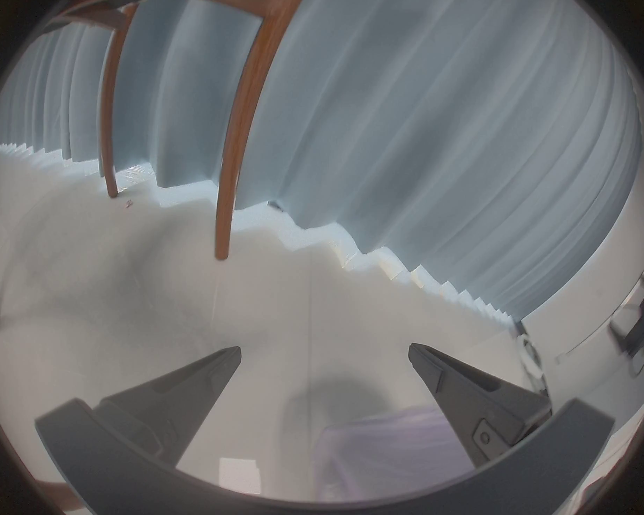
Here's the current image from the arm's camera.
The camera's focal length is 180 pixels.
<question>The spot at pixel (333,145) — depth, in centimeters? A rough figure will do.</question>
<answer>30</answer>
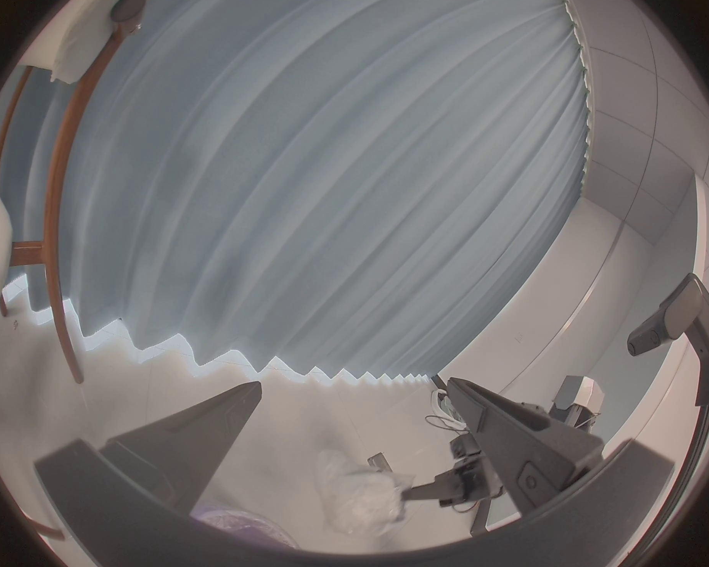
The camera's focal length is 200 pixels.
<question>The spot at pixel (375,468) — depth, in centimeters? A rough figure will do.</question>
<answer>62</answer>
